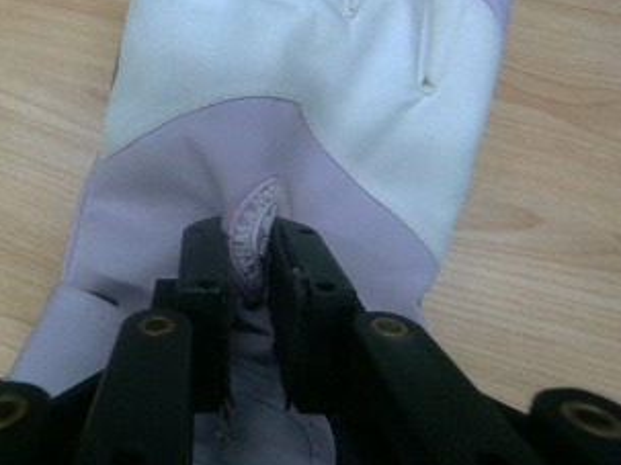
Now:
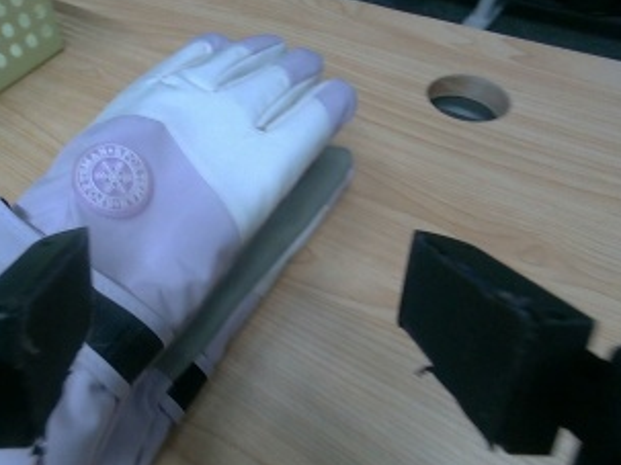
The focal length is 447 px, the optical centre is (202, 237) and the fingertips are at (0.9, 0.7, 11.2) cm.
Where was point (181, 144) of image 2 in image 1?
[324, 141]
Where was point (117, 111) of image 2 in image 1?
[212, 83]
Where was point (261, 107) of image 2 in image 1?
[412, 35]
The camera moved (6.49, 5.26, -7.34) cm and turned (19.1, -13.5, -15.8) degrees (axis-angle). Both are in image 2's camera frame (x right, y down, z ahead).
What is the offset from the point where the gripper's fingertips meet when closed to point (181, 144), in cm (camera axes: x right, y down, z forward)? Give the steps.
Same point in image 1: (324, 141)
Lens distortion: small
Without the rotation = (324, 141) rotated by (-19.1, 13.5, 15.8) degrees = (449, 345)
Parallax in x = 449 - 181 = 268 px
Pixels from centre = 449 - 202 = 247 px
Depth = (focal length * move right - pixels from centre * move ahead) / parallax = (447 * 6.49 - 247 * (-7.34)) / 268 = (2901.03 - (-1812.98)) / 268 = 4714.01 / 268 = 17.6 cm
Right of the camera = (x - centre x) * depth / focal length = (181 - 202) * 17.6 / 447 = -0.8 cm
Down from the camera = (y - centre y) * depth / focal length = (144 - 237) * 17.6 / 447 = -3.7 cm
From the fingertips = (right, down, depth) - fingertips = (-0.8, -3.7, 17.6) - (0.9, 0.7, 11.2) = (-1.7, -4.4, 6.4) cm
Would the fingertips close on that exact spot? no
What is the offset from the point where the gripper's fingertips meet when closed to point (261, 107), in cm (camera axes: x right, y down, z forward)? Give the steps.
Same point in image 1: (412, 35)
Lens distortion: small
Without the rotation = (412, 35) rotated by (-19.1, 13.5, 15.8) degrees = (570, 260)
Parallax in x = 570 - 261 = 309 px
Pixels from centre = 570 - 202 = 368 px
Depth = (focal length * move right - pixels from centre * move ahead) / parallax = (447 * 6.49 - 368 * (-7.34)) / 309 = (2901.03 - (-2701.12)) / 309 = 5602.15 / 309 = 18.1 cm
Right of the camera = (x - centre x) * depth / focal length = (261 - 202) * 18.1 / 447 = 2.4 cm
Down from the camera = (y - centre y) * depth / focal length = (107 - 237) * 18.1 / 447 = -5.3 cm
From the fingertips = (right, down, depth) - fingertips = (2.4, -5.3, 18.1) - (0.9, 0.7, 11.2) = (1.5, -6.0, 6.9) cm
Would the fingertips close on that exact spot? no
